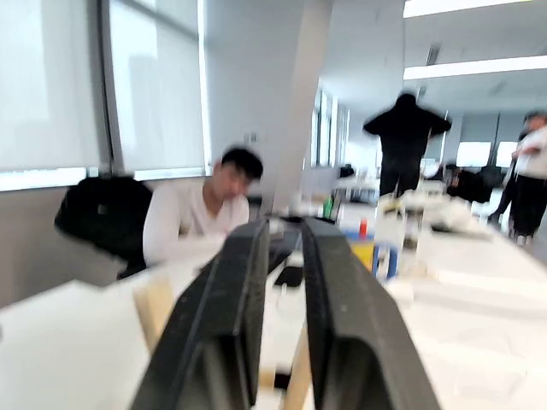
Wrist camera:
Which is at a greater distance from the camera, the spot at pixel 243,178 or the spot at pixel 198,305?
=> the spot at pixel 243,178
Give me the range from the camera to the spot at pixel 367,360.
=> 2.1 in
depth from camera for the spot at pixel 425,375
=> 2.0 in
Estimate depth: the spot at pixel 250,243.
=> 2.9 in
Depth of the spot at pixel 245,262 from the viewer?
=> 2.6 in
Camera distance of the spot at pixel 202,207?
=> 40.5 in
